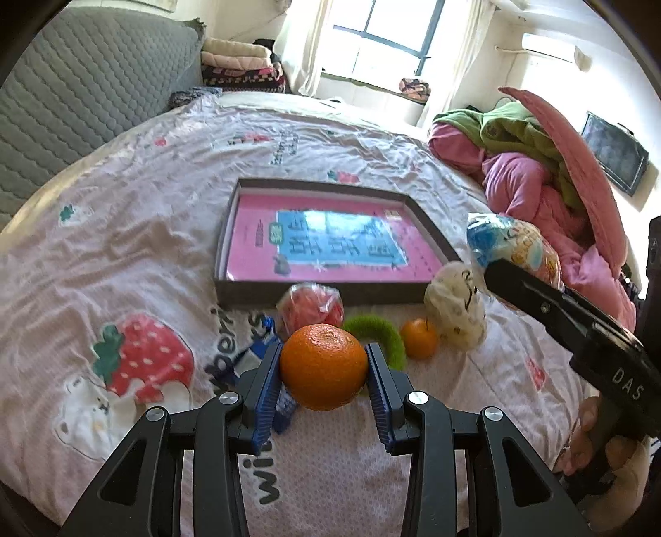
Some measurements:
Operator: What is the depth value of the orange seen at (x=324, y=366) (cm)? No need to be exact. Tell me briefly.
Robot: It's roughly 9 centimeters from the lens.
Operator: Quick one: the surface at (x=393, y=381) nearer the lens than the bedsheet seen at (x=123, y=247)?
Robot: Yep.
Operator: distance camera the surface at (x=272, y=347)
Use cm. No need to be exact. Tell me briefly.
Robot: 11 centimeters.
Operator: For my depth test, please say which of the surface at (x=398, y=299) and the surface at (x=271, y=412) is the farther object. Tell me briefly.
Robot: Farther: the surface at (x=398, y=299)
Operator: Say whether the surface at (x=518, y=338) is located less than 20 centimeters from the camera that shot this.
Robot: Nope.
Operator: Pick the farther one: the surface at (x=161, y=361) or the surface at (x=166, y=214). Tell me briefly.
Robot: The surface at (x=166, y=214).
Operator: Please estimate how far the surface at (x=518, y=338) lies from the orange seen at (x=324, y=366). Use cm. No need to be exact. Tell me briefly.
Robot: Somewhere around 33 centimeters.
